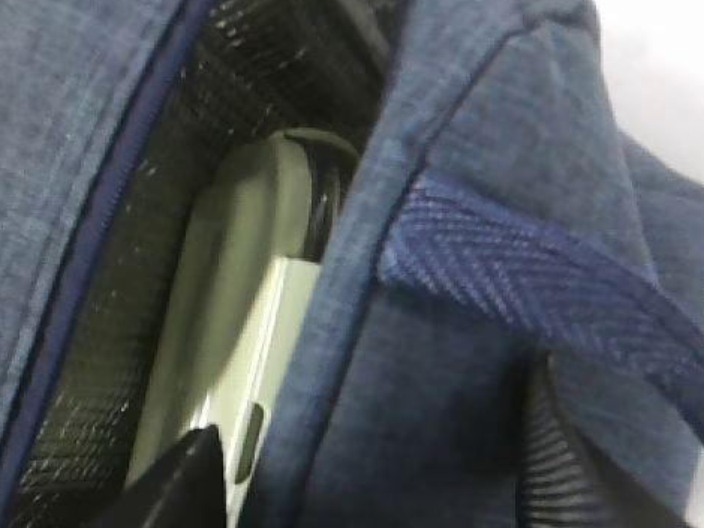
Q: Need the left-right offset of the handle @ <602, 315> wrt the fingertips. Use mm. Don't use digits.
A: thirty-two millimetres to the right
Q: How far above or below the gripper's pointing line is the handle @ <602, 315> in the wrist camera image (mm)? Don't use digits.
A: thirty millimetres up
